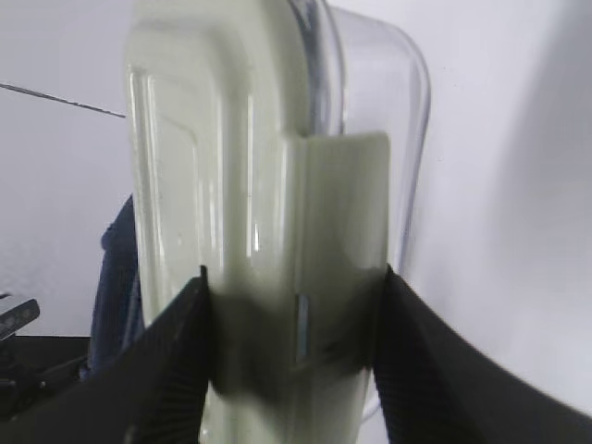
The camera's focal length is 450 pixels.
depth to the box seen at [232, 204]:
95 mm
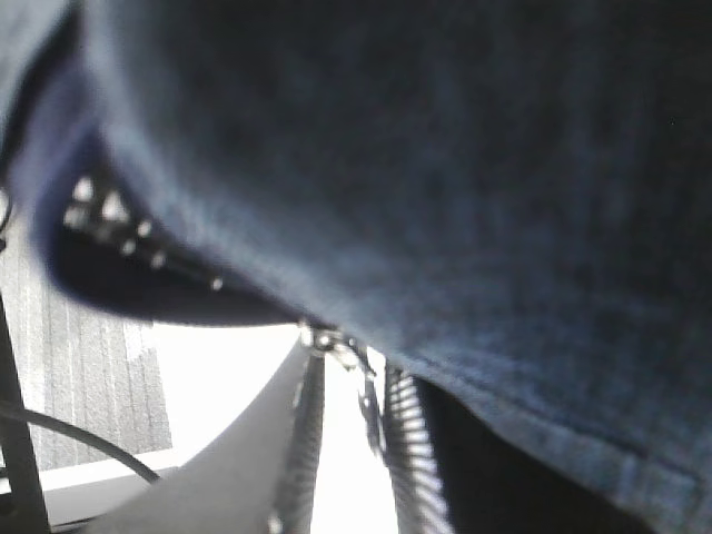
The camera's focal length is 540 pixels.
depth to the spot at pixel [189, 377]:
211 mm
